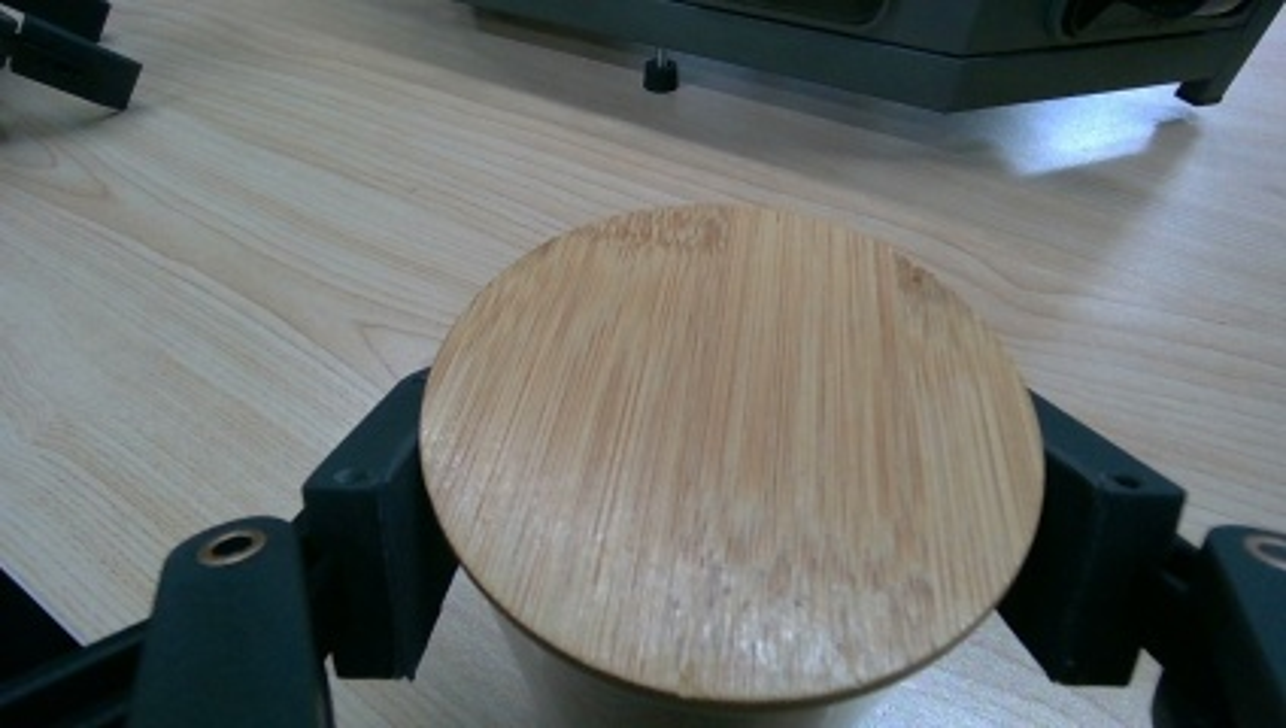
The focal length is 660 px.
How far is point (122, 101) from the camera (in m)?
0.29
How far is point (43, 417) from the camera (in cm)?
18.1
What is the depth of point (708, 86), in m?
0.31
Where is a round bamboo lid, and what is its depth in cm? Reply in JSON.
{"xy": [729, 438], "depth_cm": 7.1}
